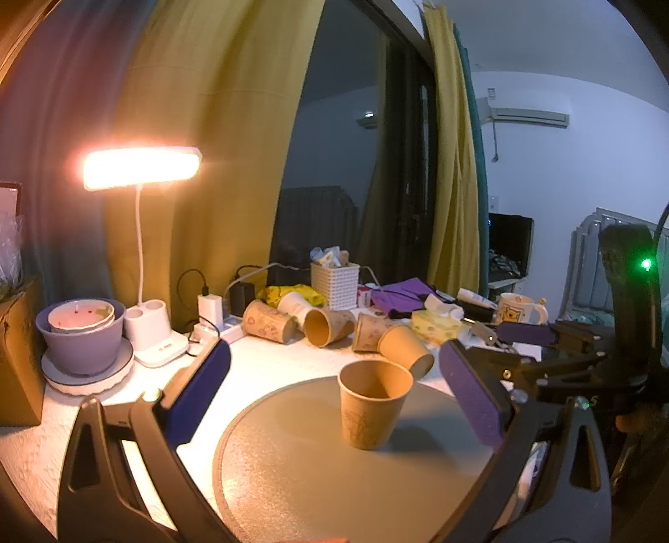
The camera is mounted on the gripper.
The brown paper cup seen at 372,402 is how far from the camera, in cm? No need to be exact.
20 cm
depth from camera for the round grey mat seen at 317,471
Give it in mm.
189 mm
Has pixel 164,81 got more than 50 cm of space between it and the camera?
No
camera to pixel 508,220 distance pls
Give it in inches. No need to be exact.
62 in
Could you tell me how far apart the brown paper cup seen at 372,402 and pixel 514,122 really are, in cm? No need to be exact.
253 cm
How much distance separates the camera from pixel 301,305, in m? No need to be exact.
0.52 m
